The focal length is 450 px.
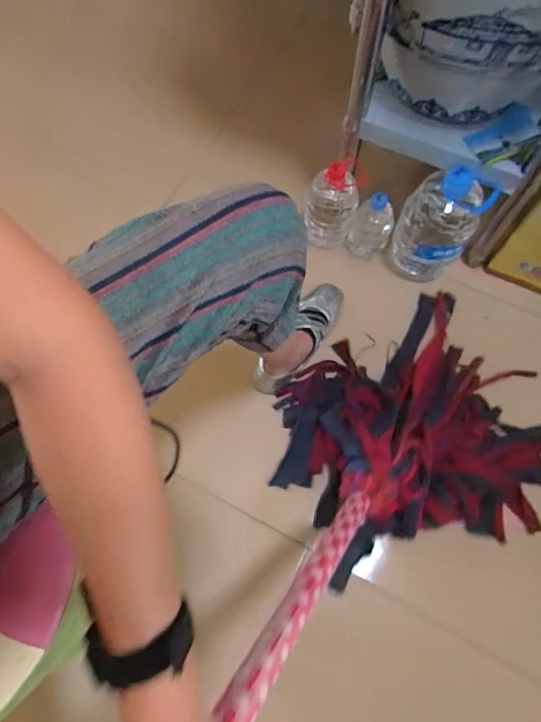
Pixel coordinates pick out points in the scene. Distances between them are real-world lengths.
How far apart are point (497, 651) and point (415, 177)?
96.0cm

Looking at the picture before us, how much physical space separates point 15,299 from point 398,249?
0.87 m

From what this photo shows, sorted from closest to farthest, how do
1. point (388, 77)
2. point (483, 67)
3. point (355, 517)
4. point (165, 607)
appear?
point (165, 607) < point (355, 517) < point (483, 67) < point (388, 77)

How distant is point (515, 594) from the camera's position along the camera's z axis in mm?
736

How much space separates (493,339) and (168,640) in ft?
2.83

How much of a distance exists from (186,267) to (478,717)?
32.14 inches

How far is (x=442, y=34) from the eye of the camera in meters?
0.68

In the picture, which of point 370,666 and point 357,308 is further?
point 357,308

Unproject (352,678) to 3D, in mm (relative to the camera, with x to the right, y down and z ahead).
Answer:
(137, 529, 755)

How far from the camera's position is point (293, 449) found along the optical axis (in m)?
0.83

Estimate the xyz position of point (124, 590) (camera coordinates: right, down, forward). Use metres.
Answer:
(-0.086, 0.136, 0.267)

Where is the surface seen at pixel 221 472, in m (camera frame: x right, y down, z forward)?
(-0.090, 0.205, 0.829)

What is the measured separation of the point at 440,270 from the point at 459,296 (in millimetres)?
69

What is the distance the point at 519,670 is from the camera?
69.7 cm

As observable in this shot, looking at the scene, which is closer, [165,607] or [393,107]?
[165,607]

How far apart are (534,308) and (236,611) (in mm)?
845

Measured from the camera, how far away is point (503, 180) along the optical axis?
2.613 ft

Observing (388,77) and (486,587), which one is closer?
(486,587)

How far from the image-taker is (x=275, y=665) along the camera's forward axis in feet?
1.31

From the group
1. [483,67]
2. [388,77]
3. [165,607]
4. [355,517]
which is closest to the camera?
[165,607]

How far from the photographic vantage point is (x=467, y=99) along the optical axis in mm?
774

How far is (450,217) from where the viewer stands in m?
0.89

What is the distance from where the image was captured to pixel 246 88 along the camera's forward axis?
145.4 centimetres
